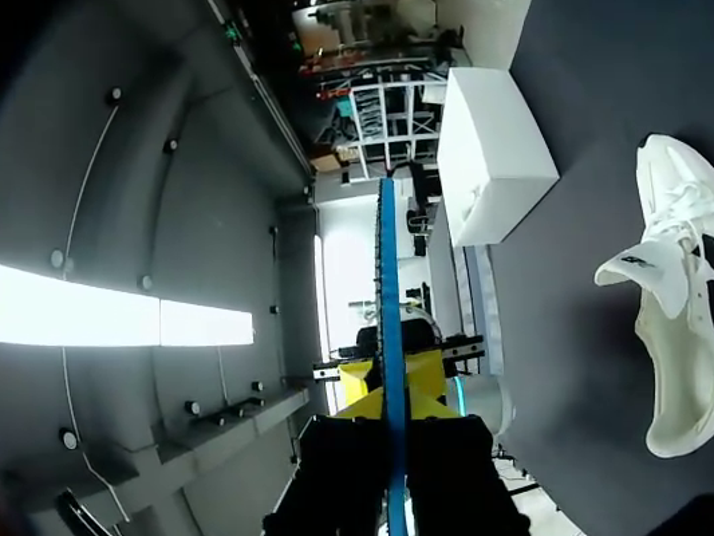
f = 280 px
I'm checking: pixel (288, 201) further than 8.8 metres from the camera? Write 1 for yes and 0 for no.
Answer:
0
